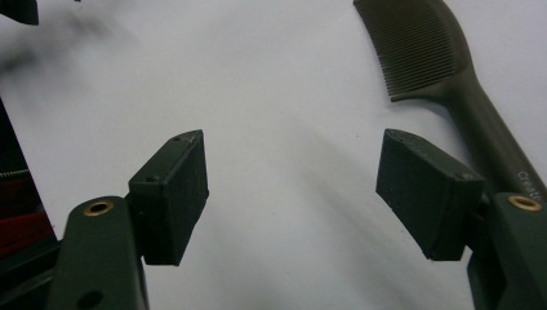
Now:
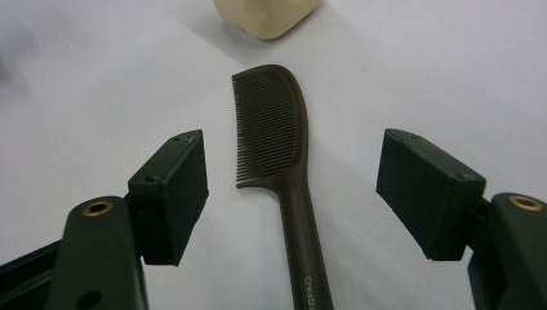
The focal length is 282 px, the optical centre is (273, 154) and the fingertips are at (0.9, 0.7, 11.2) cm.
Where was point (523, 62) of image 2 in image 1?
out of view
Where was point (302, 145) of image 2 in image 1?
[464, 52]
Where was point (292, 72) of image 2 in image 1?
out of view
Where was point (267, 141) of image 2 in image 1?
[415, 55]
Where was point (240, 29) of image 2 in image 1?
out of view
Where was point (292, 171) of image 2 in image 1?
[457, 78]
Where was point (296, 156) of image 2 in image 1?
[459, 64]
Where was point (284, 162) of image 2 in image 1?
[443, 71]
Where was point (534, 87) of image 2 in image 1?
out of view
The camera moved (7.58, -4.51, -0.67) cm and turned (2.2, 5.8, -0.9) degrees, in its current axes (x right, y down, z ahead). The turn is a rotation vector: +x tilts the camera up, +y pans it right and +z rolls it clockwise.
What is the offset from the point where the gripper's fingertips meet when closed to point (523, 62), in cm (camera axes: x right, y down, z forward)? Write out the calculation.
Same point in image 1: out of view, so can't triangulate
Estimated depth ≈ 19.0 cm
Right of the camera ≈ 17.0 cm
Down from the camera ≈ -6.3 cm
Offset = (right, down, depth) - fingertips = (17.0, -6.3, 19.0) - (0.9, 0.7, 11.2) = (16.1, -7.0, 7.8) cm
Between the fingers? no
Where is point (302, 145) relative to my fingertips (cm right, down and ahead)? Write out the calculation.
Same point in image 1: (464, 52)
Lens distortion: small
Without the rotation = (464, 52) rotated by (-2.2, -5.8, 0.9) degrees = (424, 72)
Disparity in x = 424 - 302 = 122 px
Pixels from centre = 424 - 273 = 151 px
Depth = (focal length * move right - pixels from centre * move ahead) / disparity = (282 * 7.58 - 151 * (-0.67)) / 122 = (2137.56 - (-101.17)) / 122 = 2238.73 / 122 = 18.4 cm
Right of the camera = (x - centre x) * depth / focal length = (302 - 273) * 18.4 / 282 = 1.9 cm
Down from the camera = (y - centre y) * depth / focal length = (145 - 154) * 18.4 / 282 = -0.6 cm
Offset = (right, down, depth) - fingertips = (1.9, -0.6, 18.4) - (0.9, 0.7, 11.2) = (1.0, -1.3, 7.2) cm
Between the fingers? no
